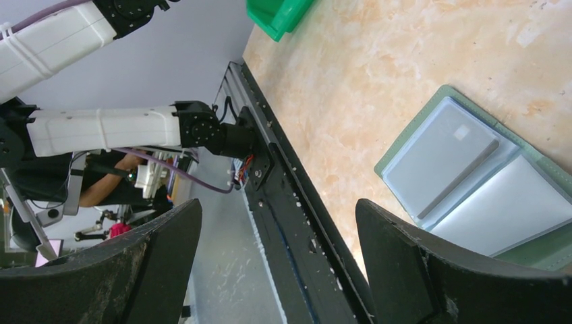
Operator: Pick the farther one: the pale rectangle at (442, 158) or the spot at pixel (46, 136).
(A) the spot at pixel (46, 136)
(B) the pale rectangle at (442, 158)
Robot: A
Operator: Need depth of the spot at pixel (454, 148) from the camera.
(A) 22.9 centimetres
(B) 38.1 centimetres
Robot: A
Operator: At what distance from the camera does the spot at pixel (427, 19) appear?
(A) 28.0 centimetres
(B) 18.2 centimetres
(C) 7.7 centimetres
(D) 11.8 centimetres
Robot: A
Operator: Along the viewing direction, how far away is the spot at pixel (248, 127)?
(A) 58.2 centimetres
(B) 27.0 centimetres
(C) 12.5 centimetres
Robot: A
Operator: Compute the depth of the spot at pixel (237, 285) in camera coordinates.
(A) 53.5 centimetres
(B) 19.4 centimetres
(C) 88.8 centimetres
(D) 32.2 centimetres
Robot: A
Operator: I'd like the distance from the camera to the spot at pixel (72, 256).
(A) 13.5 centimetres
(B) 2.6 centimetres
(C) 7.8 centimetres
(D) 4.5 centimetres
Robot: C
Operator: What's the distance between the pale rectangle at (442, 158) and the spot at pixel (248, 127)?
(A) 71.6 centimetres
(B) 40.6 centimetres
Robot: B
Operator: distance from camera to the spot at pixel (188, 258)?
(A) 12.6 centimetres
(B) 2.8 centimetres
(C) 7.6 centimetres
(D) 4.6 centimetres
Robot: A
